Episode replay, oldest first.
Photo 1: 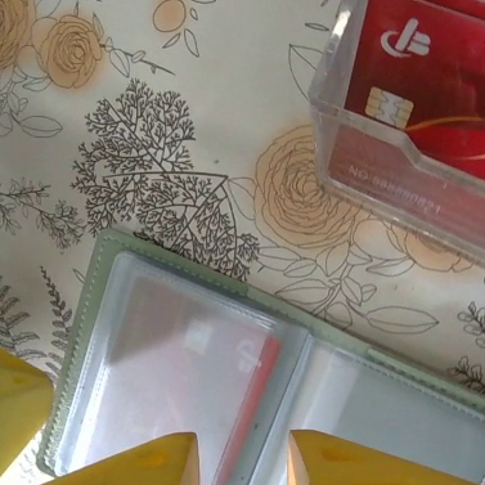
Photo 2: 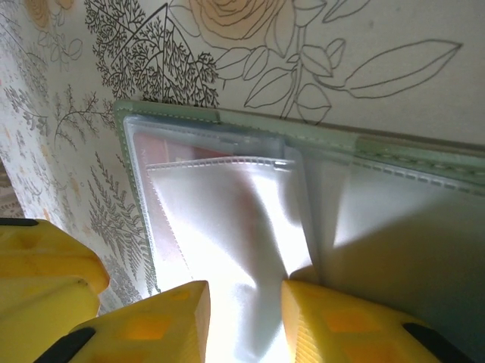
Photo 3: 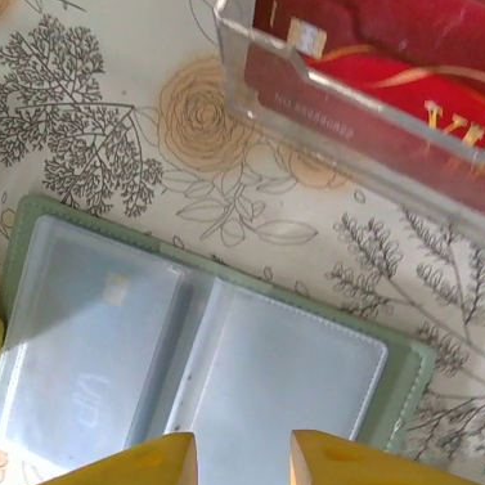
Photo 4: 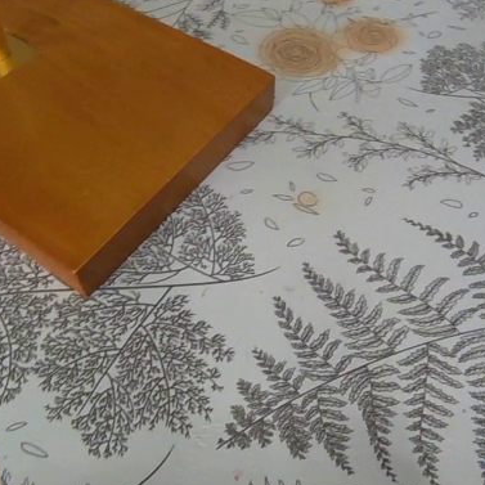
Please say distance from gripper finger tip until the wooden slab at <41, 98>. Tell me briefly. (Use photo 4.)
roughly 171 millimeters
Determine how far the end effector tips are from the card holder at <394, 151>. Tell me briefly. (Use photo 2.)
About 61 millimeters straight-line.
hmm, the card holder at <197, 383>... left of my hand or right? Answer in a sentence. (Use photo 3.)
Pretty sure it's left.
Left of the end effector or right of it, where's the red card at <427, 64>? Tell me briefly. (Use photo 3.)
Should be right.
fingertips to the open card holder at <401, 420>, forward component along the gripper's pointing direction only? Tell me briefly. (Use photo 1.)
44 millimeters.
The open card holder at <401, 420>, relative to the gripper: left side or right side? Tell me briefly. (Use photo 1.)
Hmm, right.
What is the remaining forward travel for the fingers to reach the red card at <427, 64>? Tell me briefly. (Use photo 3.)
65 millimeters forward.
